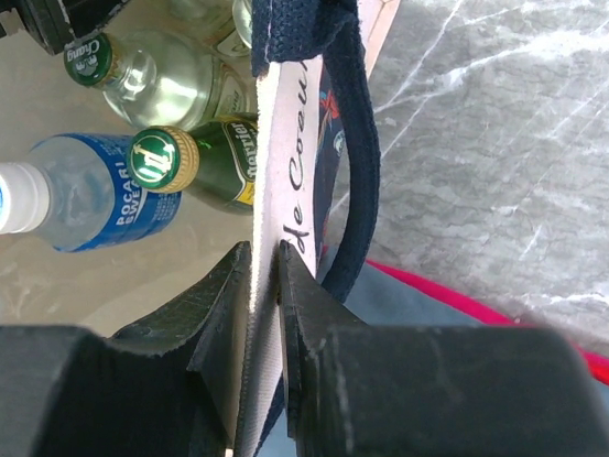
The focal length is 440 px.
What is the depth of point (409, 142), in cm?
32.9
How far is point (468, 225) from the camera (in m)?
0.321
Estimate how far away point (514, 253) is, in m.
0.314
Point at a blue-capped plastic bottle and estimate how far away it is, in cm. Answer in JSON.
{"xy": [71, 194], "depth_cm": 19.9}
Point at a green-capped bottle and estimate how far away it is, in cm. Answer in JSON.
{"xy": [159, 79], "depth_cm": 23.1}
